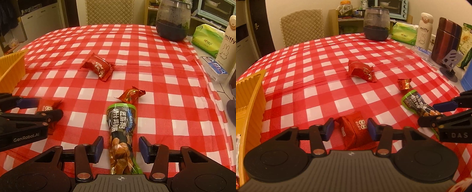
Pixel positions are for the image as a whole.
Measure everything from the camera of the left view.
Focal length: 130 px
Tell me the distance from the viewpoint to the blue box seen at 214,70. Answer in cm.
About 24.3 centimeters
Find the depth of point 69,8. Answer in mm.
About 2468 millimeters
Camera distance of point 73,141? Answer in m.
About 0.169 meters
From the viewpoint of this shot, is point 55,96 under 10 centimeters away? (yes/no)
No
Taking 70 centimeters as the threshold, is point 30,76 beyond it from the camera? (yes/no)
No
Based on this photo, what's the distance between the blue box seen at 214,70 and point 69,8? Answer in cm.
About 341.0 centimeters
